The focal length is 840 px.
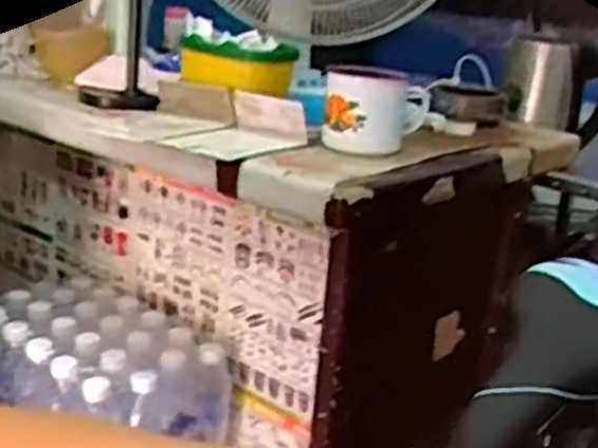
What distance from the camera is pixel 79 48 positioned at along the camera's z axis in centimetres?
125.4

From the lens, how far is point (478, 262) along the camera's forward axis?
45.77 inches

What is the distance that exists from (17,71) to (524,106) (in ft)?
2.64

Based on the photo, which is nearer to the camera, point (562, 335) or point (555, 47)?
point (562, 335)

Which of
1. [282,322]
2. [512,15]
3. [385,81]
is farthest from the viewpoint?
[512,15]

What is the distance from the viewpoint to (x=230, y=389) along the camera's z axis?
114.0 cm

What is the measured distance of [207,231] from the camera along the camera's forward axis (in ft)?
3.83

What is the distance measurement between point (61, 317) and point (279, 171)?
475 millimetres

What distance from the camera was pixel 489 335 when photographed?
1218 mm

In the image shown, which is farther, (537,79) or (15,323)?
(537,79)

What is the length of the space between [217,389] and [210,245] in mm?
197

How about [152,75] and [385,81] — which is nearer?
[385,81]

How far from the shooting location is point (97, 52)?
1.25 metres

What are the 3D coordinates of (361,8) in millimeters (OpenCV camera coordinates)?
(90, -309, 1206)

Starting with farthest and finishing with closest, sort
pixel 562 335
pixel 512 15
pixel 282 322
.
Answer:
pixel 512 15
pixel 282 322
pixel 562 335

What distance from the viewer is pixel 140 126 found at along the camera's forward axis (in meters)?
1.15

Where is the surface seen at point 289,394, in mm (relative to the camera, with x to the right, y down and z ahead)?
(-13, 228, 1120)

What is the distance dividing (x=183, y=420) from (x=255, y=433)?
0.452ft

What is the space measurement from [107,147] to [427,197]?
0.40m

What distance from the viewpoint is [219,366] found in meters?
1.12

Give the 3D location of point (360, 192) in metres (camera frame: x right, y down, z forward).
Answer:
(0.063, -0.032, 0.861)

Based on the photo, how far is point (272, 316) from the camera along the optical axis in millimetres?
1109

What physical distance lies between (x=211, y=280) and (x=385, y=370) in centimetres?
28.6
